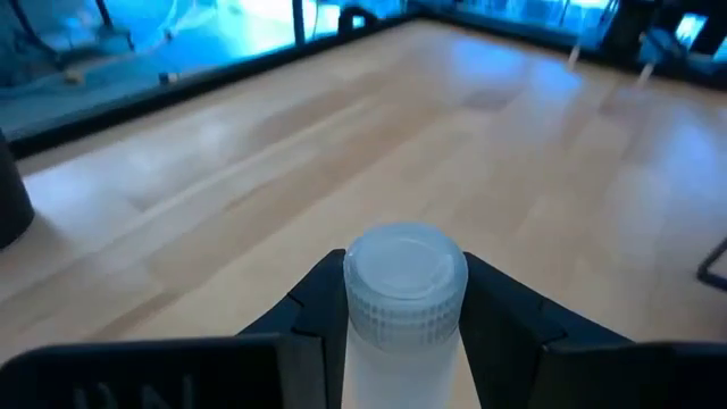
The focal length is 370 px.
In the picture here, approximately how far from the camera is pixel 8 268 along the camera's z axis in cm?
24.0

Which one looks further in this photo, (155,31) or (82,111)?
(155,31)

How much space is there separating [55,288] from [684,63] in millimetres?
797

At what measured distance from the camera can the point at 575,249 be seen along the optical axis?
282 mm

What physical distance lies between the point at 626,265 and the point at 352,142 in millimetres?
261

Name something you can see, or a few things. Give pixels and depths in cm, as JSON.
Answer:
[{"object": "white ribbed cap", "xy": [406, 289], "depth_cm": 8.6}]

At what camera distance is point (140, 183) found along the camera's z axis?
12.37 inches

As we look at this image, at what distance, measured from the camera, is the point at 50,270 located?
241 millimetres

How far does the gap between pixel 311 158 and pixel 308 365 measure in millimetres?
310

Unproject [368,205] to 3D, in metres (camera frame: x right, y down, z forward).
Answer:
(0.001, -0.003, 0.309)

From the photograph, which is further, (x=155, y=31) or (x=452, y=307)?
(x=155, y=31)

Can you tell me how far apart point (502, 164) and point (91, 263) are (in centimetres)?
35.5

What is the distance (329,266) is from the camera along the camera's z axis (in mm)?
94

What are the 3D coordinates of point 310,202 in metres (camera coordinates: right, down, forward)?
(-0.047, -0.005, 0.308)

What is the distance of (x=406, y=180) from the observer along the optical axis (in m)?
0.339

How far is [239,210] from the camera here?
296 mm

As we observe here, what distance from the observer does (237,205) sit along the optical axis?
0.986 ft

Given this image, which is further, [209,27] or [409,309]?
[209,27]
